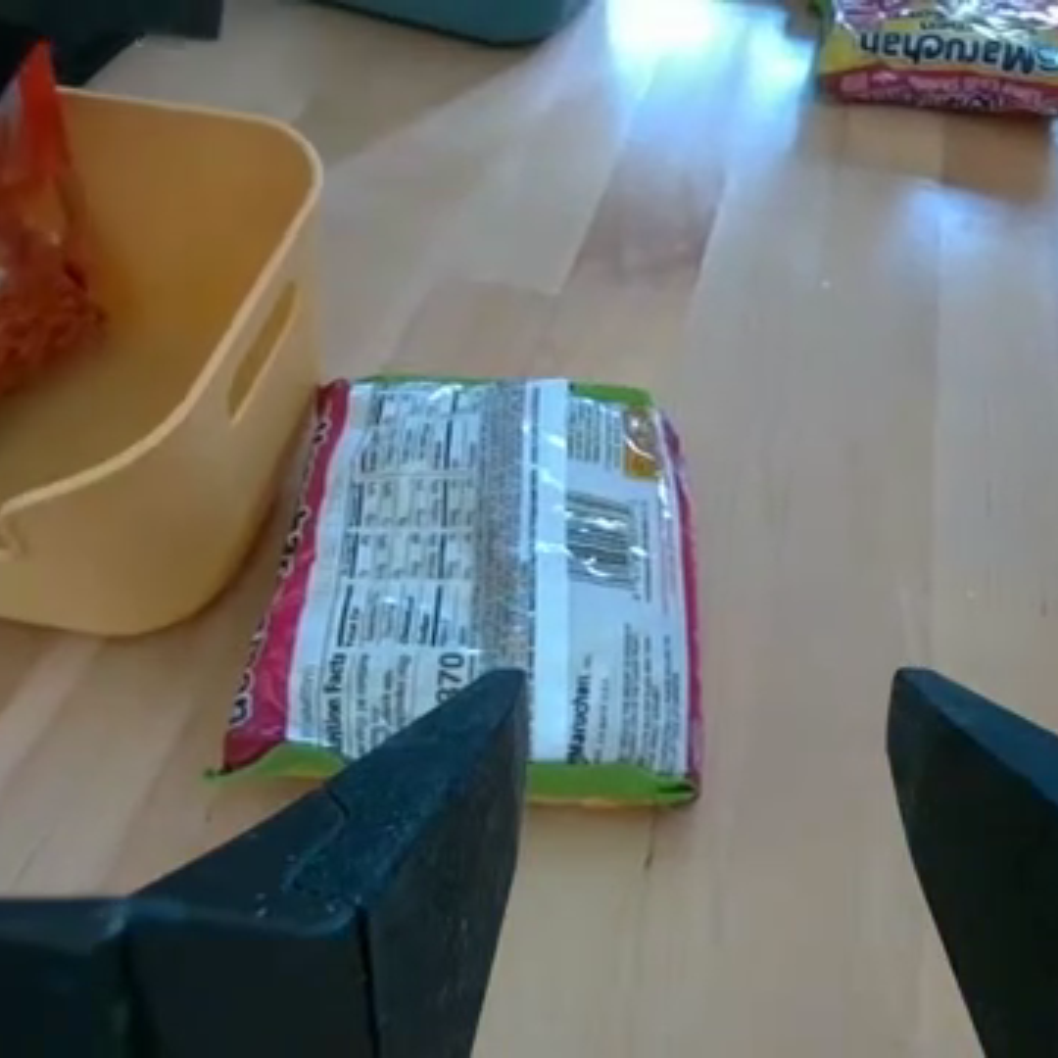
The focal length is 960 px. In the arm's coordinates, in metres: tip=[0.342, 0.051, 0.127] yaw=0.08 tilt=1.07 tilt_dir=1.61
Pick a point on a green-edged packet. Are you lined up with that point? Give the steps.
Green-edged packet: pixel (477, 574)
Spot straight below the gripper: (614, 1022)
Error right in the picture: about -0.038 m
Error up in the picture: about 0.094 m
Picture right, in the arm's axes = (cos(yaw), sin(yaw)) = (cos(0.08), sin(0.08)) = (0.997, 0.080)
Picture up, in the arm's axes = (-sin(yaw), cos(yaw)) = (-0.080, 0.997)
Move = error right * picture right + error up * picture up = -0.038 * (0.997, 0.080) + 0.094 * (-0.080, 0.997) = (-0.045, 0.091) m
New position = tip + move = (0.342, 0.051) + (-0.045, 0.091) = (0.297, 0.142) m
Length of the move = sqrt((-0.045)^2 + 0.091^2) = 0.102 m
Lined up (within 0.02 m)? 0.102 >= 0.02, so no
